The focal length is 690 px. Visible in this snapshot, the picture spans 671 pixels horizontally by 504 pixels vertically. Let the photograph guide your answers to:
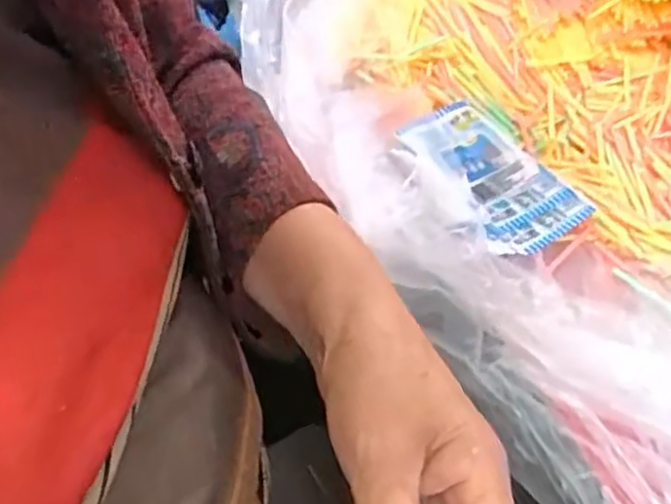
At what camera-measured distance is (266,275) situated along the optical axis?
326 millimetres

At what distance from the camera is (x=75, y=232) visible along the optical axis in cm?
22.1

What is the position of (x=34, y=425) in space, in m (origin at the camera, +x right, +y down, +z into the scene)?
(-0.085, 0.049, 0.195)

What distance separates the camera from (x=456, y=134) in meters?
0.455

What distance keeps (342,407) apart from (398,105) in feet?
0.937

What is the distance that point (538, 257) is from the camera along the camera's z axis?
38.8 cm

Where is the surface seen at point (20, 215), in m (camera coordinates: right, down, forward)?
(-0.090, -0.010, 0.198)

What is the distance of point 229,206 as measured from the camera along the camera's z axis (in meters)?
0.336

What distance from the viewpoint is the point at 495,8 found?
22.34 inches

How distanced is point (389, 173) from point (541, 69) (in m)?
0.191

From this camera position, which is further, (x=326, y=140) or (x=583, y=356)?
(x=326, y=140)

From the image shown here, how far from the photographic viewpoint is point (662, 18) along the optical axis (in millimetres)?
515

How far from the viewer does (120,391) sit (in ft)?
0.756

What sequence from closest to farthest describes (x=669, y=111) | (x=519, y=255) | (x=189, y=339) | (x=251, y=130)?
1. (x=189, y=339)
2. (x=251, y=130)
3. (x=519, y=255)
4. (x=669, y=111)

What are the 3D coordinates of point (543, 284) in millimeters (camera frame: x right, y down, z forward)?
(111, 17, 371)

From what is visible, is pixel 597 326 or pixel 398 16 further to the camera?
pixel 398 16

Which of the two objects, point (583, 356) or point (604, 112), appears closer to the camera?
point (583, 356)

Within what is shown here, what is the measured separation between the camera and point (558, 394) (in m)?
0.318

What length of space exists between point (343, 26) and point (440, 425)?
342 mm

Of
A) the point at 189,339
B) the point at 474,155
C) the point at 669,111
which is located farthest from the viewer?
the point at 669,111

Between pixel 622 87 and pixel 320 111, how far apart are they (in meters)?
0.227

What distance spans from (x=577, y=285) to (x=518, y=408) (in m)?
0.103

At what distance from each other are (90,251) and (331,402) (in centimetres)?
10.3
